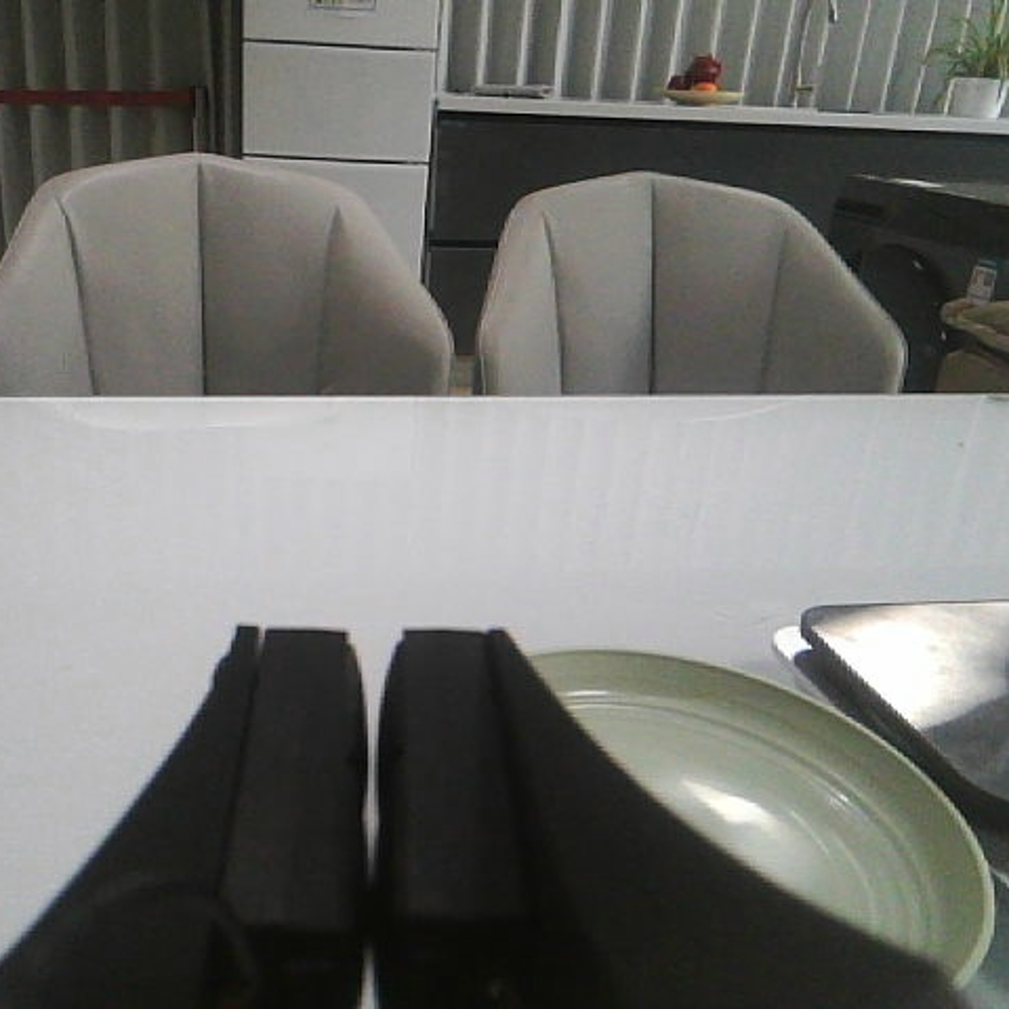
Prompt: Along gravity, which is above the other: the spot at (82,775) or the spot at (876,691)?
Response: the spot at (876,691)

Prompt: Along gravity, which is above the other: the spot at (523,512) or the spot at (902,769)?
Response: the spot at (902,769)

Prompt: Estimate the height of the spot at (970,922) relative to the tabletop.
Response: 2.9 cm

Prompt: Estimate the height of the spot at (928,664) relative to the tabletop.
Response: 4.0 cm

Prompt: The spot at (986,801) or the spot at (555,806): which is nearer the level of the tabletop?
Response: the spot at (986,801)

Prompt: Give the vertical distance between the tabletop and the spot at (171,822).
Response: 21.1 cm

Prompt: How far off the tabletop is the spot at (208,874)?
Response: 21.1 cm

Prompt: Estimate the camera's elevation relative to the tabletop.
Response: 26.6 cm

